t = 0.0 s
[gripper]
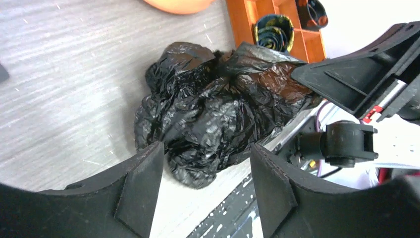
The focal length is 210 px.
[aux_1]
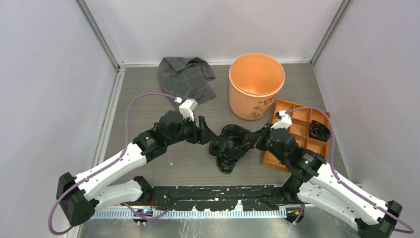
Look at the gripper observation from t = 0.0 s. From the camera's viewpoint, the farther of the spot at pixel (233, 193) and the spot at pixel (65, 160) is the spot at pixel (233, 193).
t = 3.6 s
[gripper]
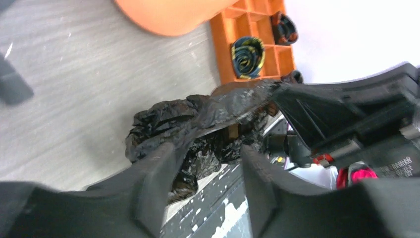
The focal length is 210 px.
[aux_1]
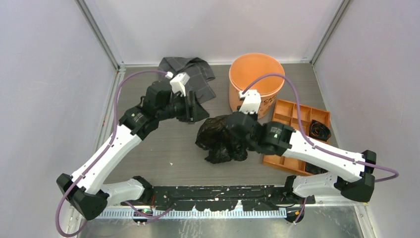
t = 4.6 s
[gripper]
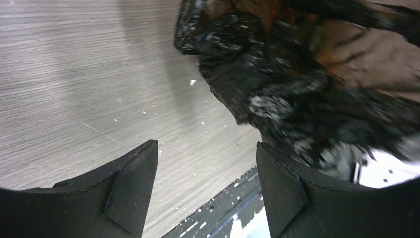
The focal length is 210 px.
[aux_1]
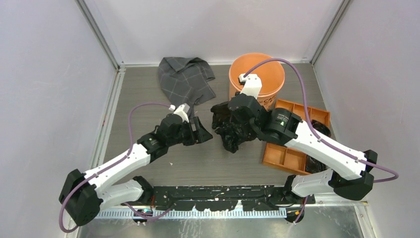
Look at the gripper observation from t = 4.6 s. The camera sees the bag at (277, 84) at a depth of 0.181 m.
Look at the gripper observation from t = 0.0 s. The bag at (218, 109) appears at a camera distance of 0.242 m.
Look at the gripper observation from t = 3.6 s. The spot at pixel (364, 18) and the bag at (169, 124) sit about 0.634 m from each other.
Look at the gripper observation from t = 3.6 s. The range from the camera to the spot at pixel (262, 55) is 0.482 m.
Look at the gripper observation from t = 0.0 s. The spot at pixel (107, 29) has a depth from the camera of 0.310 m.
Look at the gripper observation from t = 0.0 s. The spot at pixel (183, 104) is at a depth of 0.247 m.
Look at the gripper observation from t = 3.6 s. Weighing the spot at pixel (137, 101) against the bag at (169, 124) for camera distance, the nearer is the bag at (169, 124).
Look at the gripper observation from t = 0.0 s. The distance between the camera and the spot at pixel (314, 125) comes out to 0.550 m.
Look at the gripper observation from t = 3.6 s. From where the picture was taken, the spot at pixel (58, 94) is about 0.329 m away.
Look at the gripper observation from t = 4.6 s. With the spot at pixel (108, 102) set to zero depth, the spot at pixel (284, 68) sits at -0.050 m.
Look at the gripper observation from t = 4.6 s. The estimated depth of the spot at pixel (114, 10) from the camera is 0.225 m.
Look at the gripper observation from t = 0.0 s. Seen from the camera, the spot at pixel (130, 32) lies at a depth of 0.326 m.
